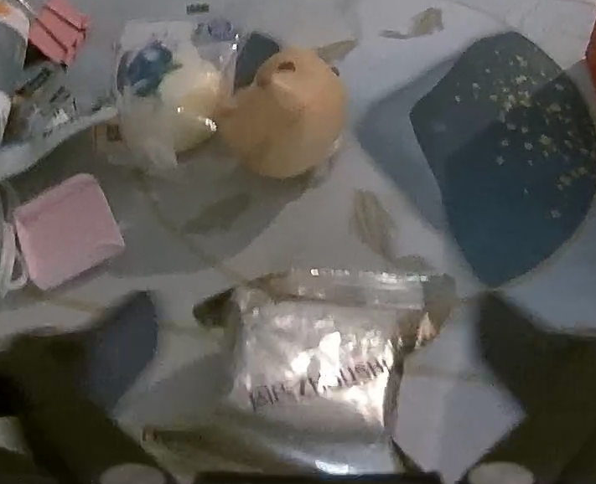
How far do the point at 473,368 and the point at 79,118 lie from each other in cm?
19.4

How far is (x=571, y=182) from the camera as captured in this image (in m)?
0.283

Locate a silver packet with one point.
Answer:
(321,378)

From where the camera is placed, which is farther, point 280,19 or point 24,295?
point 280,19

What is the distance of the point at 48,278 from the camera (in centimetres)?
24.7

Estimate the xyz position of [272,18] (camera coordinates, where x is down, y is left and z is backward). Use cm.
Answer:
(-13.7, 1.7, -36.9)

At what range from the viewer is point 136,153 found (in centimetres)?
27.6

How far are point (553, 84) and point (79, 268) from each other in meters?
0.270

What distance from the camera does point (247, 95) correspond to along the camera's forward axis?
9.91 inches

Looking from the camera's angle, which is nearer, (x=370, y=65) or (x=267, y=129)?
(x=267, y=129)

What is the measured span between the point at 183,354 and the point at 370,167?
0.407ft

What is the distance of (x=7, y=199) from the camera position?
267mm

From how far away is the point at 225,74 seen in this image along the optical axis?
0.940ft

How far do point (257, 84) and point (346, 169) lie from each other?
6.4cm

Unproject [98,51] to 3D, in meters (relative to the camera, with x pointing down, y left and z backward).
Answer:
(-0.113, 0.122, -0.352)

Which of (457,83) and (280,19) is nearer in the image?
(457,83)

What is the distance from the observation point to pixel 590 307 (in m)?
0.240

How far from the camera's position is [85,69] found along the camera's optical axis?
342mm
